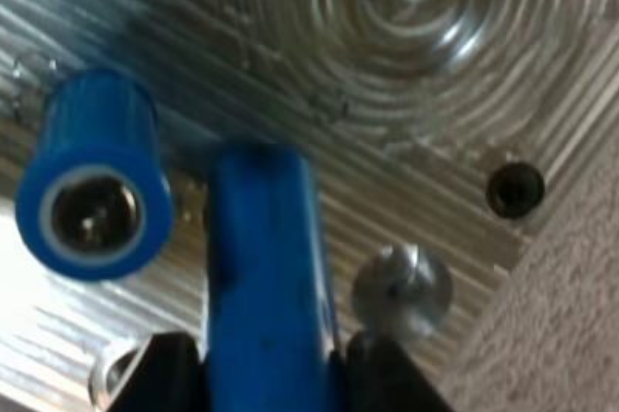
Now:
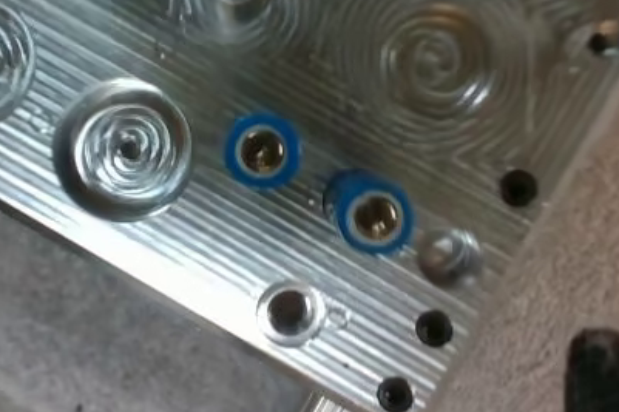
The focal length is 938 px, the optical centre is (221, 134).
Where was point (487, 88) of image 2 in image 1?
[481, 26]
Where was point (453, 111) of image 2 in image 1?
[423, 64]
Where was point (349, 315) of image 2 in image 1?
hidden
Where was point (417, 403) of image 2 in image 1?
out of view
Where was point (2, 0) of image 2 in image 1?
out of view
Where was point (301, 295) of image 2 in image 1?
hidden
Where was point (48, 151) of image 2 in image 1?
out of view
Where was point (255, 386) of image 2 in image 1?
hidden
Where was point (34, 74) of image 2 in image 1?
out of view
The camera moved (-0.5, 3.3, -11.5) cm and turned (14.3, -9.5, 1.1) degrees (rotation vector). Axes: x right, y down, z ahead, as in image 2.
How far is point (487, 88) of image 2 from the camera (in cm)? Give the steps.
In image 1: (481, 26)
Lens distortion: small
Corrected for the turn = (481, 26) rotated by (-14.3, 9.5, -1.1) degrees = (660, 256)
Parallax in x = 660 - 487 = 173 px
Pixels from centre = 660 - 221 = 439 px
Depth = (focal length * move right - pixels from centre * move ahead) / parallax = (938 * (-0.5) - 439 * (-11.5)) / 173 = (-469 - (-5048.5)) / 173 = 4579.5 / 173 = 26.5 cm
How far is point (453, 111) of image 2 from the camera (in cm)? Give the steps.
In image 1: (423, 64)
Lens distortion: small
Corrected for the turn = (423, 64) rotated by (-14.3, 9.5, -1.1) degrees = (599, 297)
Parallax in y = 297 - 111 = 186 px
Pixels from centre = 297 - 134 = 163 px
Depth = (focal length * move down - pixels from centre * move ahead) / parallax = (938 * 3.3 - 163 * (-11.5)) / 186 = (3095.4 - (-1874.5)) / 186 = 4969.9 / 186 = 26.7 cm
